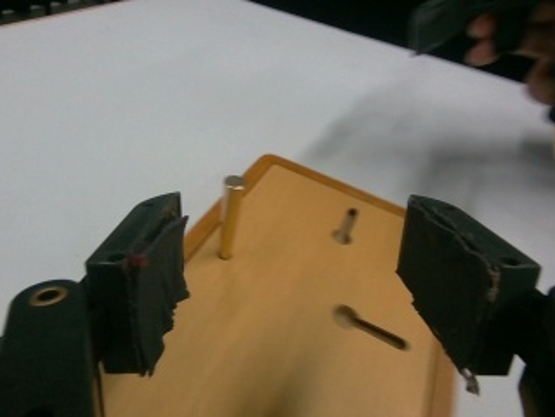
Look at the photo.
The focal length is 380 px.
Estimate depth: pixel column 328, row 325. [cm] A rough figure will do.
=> roughly 15 cm
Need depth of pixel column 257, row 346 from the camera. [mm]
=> roughly 143 mm
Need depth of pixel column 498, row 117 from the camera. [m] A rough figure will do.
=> roughly 0.38 m
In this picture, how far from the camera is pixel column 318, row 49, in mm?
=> roughly 445 mm
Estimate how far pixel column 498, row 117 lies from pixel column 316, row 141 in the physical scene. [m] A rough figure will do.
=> roughly 0.22 m
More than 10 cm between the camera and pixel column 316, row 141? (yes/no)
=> yes
